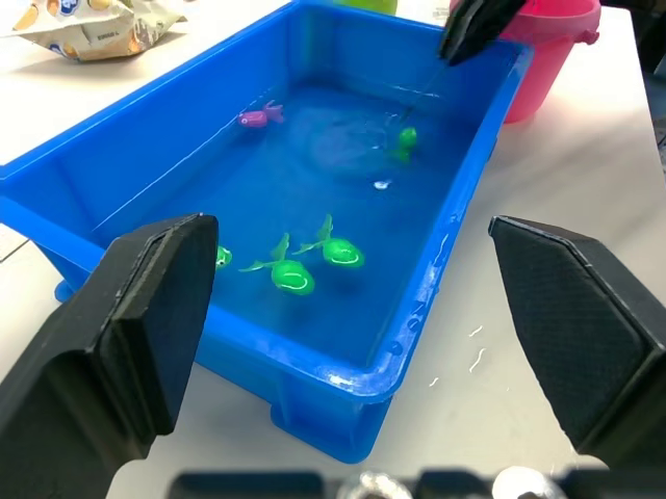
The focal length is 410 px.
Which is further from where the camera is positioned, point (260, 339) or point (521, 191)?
point (521, 191)

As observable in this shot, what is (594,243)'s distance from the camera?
0.071 m

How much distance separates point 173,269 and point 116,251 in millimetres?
11

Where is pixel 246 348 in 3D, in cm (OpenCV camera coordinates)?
(-2.8, 3.4, 13.6)

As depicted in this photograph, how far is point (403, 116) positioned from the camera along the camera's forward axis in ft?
1.167

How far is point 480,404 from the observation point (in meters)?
0.204

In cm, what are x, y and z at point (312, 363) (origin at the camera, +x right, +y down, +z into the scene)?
(-0.5, 3.7, 13.3)

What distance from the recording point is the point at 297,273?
0.705ft

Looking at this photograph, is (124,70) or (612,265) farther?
(124,70)

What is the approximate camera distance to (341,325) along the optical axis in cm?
21.6

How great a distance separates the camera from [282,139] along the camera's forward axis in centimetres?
32.8

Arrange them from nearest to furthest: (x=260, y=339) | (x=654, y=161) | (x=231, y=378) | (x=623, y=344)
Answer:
(x=623, y=344)
(x=260, y=339)
(x=231, y=378)
(x=654, y=161)

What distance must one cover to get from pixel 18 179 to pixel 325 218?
163mm

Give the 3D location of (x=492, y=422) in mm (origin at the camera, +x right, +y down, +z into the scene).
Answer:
(80, 86, 199)

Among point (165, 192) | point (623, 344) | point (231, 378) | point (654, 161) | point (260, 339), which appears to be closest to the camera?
point (623, 344)

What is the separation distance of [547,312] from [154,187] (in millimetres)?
245

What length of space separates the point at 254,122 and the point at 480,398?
0.252 meters

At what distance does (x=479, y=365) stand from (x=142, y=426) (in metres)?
0.191

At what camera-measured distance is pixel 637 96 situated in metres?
0.430

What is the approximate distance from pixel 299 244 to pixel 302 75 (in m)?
0.209

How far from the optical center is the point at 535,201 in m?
0.321

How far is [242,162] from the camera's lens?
0.307 metres
